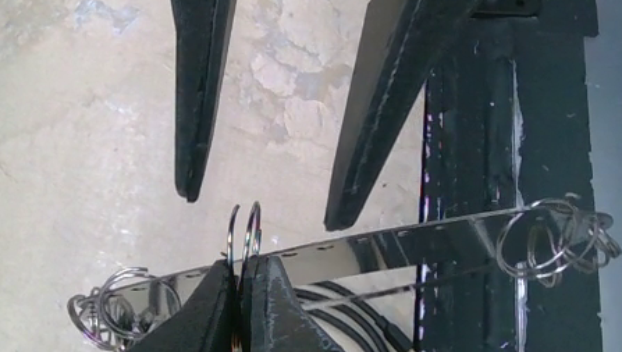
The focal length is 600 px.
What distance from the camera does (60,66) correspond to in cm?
47.1

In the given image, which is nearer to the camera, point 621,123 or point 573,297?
point 573,297

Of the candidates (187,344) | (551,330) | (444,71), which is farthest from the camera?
(444,71)

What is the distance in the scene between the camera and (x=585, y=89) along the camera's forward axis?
1.431 feet

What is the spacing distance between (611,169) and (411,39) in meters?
0.360

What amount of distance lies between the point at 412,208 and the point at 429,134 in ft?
0.186

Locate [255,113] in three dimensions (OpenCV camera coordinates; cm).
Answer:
(-4.3, -4.7, 44.8)

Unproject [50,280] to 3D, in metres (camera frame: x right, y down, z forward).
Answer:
(-0.181, 0.073, 0.407)

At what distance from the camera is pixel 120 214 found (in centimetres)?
42.3

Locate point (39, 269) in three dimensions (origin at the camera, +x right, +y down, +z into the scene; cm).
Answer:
(-19.1, 6.5, 41.0)

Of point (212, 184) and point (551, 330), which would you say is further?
point (212, 184)

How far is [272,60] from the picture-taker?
46.4 cm

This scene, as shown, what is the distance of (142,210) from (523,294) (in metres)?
0.263

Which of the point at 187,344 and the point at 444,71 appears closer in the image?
the point at 187,344

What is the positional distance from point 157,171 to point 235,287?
0.320 metres

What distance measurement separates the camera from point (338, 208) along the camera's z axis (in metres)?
0.128

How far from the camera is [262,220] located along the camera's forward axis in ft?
1.368

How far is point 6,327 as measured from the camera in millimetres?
396

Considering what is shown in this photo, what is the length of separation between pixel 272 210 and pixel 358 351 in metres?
0.111

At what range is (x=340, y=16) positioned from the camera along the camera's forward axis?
18.76 inches

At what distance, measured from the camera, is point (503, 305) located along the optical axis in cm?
38.7

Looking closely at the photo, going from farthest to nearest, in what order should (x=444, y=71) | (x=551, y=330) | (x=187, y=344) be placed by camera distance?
1. (x=444, y=71)
2. (x=551, y=330)
3. (x=187, y=344)

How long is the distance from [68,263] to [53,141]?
0.324ft
